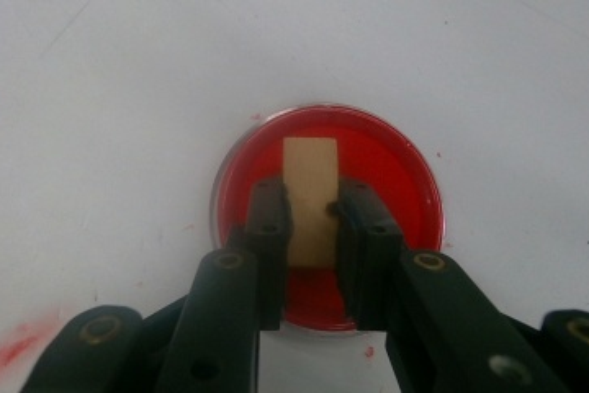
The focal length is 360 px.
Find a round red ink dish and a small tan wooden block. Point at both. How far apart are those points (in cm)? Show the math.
Round red ink dish: pixel (380, 158), depth ≈ 12.7 cm
Small tan wooden block: pixel (310, 153), depth ≈ 9.7 cm
Gap across the image ≈ 2.8 cm
Depth gap = 12.7 - 9.7 = 3.0 cm
Distance = sqrt(gap across the image^2 + depth gap^2) = sqrt(2.8^2 + 3.0^2) = 4.1 cm
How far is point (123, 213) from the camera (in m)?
0.128
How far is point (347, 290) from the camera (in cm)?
8.3
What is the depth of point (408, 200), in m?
0.125
